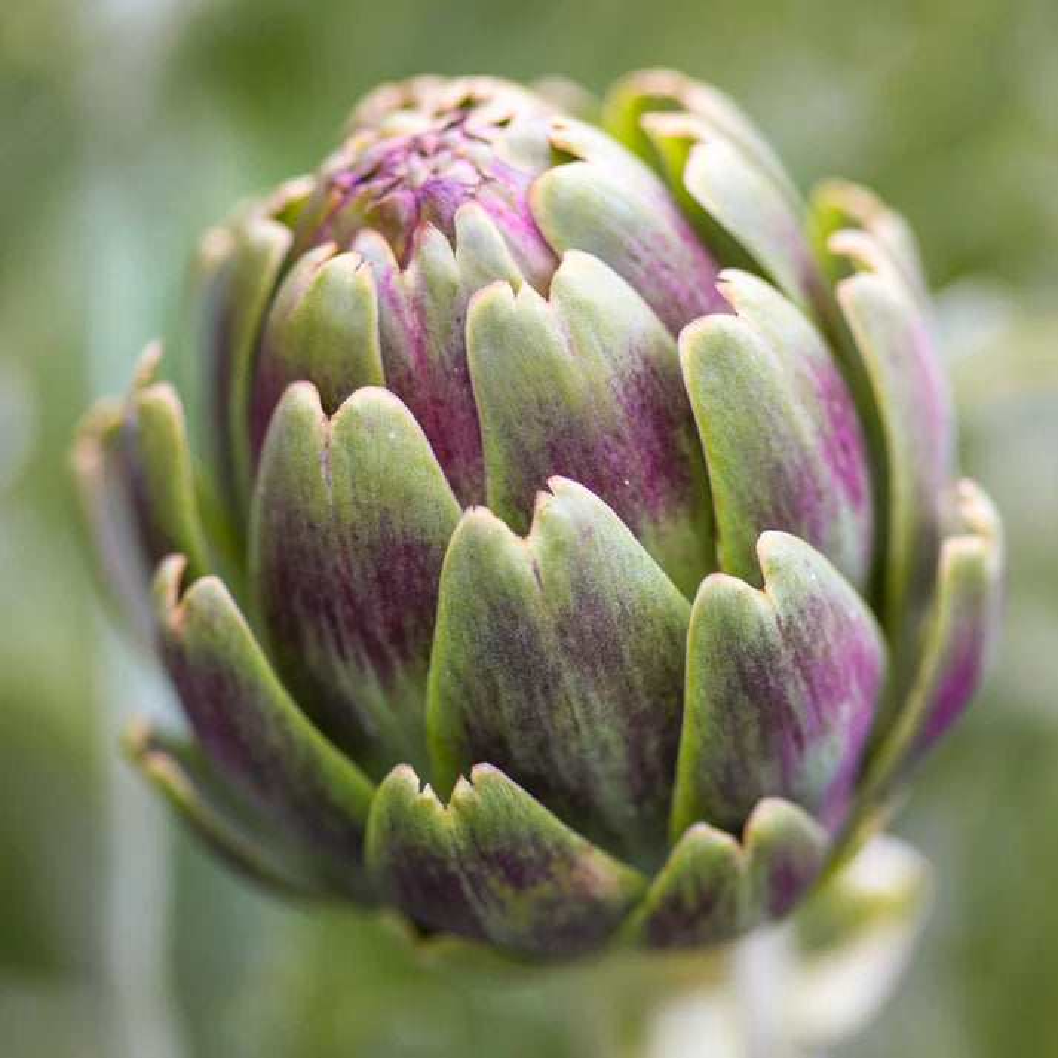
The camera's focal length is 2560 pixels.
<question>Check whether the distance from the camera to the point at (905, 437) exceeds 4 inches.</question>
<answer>yes</answer>
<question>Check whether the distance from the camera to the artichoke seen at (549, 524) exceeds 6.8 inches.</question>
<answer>yes</answer>
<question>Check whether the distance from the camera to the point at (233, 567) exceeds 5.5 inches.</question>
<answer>yes</answer>
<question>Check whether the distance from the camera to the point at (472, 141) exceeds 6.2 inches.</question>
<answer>yes</answer>
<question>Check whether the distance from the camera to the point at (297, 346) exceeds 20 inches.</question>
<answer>no</answer>
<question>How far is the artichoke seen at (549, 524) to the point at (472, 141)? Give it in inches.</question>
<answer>1.7</answer>
